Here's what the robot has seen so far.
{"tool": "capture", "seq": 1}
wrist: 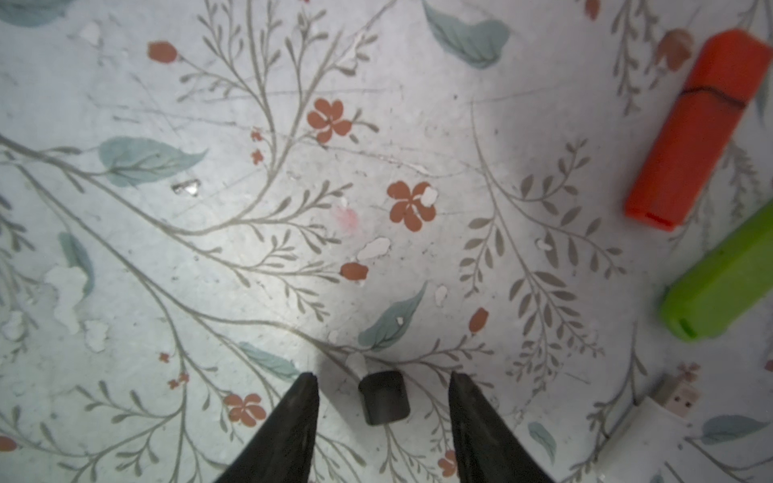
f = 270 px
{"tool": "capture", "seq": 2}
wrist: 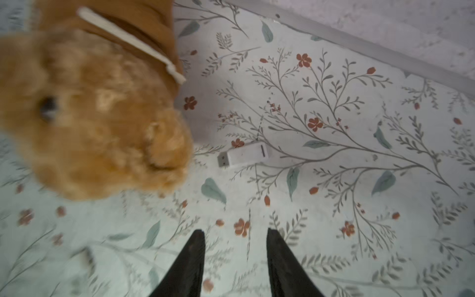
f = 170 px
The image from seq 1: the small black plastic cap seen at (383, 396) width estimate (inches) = 0.6
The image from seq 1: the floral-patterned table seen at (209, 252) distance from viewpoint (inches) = 3.6
